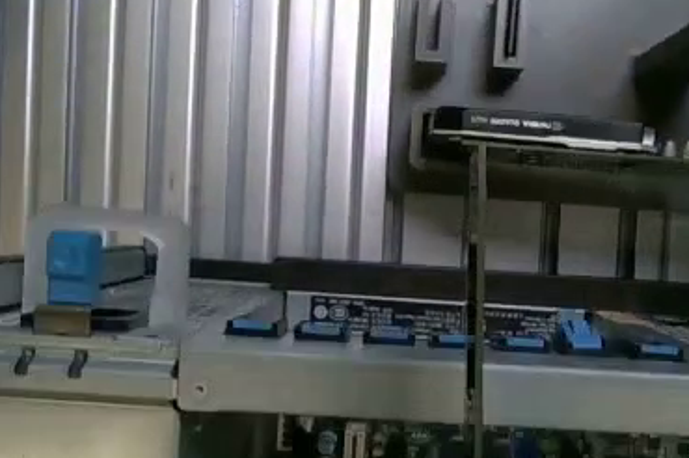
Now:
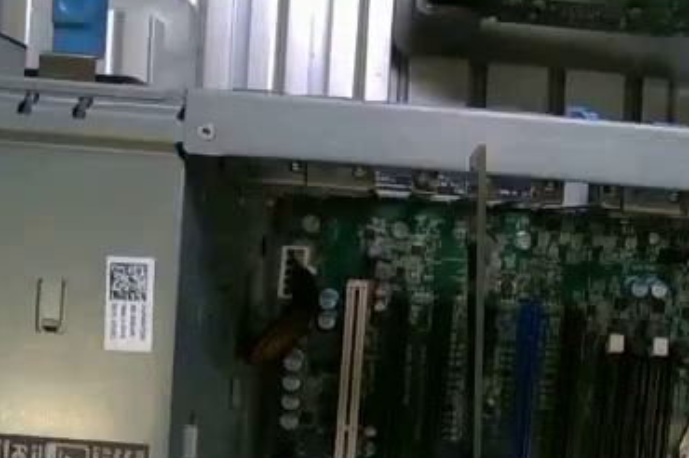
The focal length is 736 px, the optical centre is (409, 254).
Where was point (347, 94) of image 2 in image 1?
[342, 236]
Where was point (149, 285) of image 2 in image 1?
out of view
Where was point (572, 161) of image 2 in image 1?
[563, 411]
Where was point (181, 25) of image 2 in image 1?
[174, 247]
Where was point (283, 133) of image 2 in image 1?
[276, 389]
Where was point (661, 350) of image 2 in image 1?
out of view
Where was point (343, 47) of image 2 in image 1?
[338, 186]
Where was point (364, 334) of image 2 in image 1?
out of view
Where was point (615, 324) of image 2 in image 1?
out of view
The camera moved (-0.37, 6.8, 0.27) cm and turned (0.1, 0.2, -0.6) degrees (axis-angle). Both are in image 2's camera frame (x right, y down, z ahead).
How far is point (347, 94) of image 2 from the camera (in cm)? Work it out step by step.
Same point in image 1: (342, 236)
Lens distortion: small
With the camera's turn undone = (342, 236) rotated by (-0.1, -0.2, 0.6) degrees = (340, 237)
Parallax in y = 237 - 94 = 143 px
Pixels from centre = 237 - 254 = -17 px
Depth = (focal length * move down - pixels from centre * move ahead) / parallax = (736 * 6.8 - (-17) * 0.27) / 143 = (5004.8 - (-4.59)) / 143 = 5009.39 / 143 = 35.0 cm
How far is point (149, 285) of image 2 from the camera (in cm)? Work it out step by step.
Same point in image 1: out of view, so can't triangulate
Depth by eye ≈ 19.9 cm
